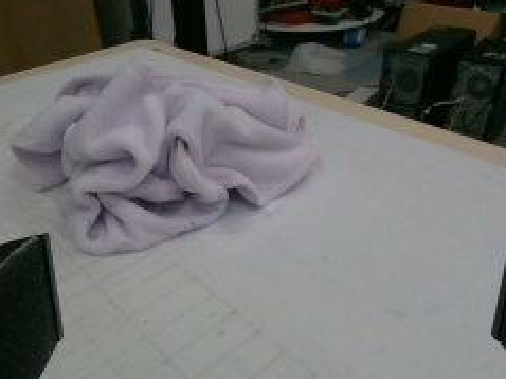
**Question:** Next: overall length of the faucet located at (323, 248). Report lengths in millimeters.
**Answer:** not in this picture

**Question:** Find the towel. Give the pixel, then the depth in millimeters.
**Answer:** (159, 147), 307 millimetres

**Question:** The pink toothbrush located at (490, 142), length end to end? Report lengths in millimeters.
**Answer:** no pink toothbrush in this image

